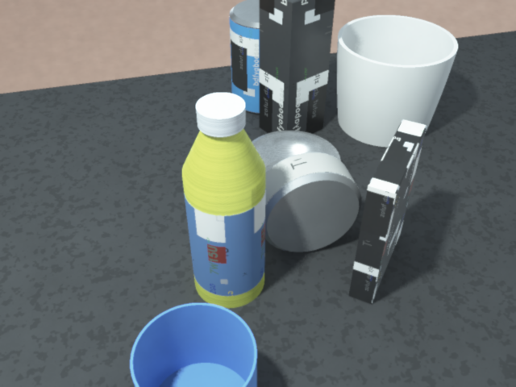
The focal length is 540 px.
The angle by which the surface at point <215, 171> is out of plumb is 25°.
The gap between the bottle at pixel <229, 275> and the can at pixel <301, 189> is 0.5 cm.
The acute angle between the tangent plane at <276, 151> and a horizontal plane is 40°.
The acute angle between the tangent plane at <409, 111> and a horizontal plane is 84°.
